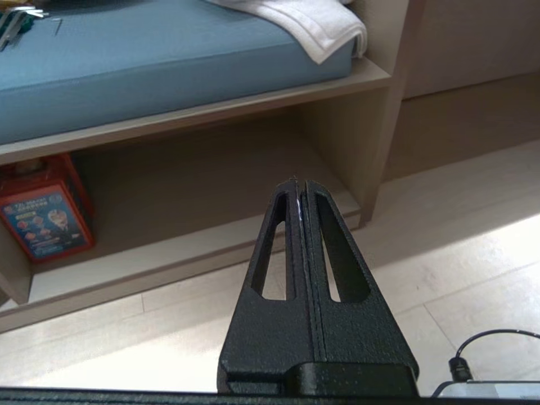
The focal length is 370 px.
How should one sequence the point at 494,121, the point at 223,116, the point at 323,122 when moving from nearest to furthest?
the point at 223,116
the point at 323,122
the point at 494,121

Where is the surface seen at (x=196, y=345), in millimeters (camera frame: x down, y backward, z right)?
(295, -751, -151)

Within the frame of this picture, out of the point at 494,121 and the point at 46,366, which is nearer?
the point at 46,366

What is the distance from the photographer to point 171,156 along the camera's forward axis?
1072 mm

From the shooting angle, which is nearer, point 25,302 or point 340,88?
point 340,88

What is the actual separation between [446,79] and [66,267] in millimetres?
1443

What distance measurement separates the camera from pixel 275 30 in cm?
60.8

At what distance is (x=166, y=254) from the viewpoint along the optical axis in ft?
2.712

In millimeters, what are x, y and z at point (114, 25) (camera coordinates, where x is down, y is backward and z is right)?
(-295, -610, -260)

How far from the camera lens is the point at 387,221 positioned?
38.98 inches

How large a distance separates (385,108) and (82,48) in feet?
1.787

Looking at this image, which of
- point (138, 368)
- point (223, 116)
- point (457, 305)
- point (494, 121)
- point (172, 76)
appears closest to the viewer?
point (172, 76)

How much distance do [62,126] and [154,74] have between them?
162 millimetres

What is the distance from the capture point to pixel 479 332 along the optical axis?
30.30 inches

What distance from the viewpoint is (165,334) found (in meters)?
0.769

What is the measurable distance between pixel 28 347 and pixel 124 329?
0.193 meters

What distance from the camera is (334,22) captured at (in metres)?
0.609

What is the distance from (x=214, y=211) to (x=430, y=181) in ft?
2.139

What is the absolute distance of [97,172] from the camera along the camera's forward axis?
1.021 metres

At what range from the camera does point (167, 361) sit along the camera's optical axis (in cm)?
72.7

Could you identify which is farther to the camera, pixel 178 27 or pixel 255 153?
pixel 255 153

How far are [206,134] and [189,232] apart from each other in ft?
1.297

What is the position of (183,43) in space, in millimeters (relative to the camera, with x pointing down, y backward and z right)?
(-248, -572, -135)
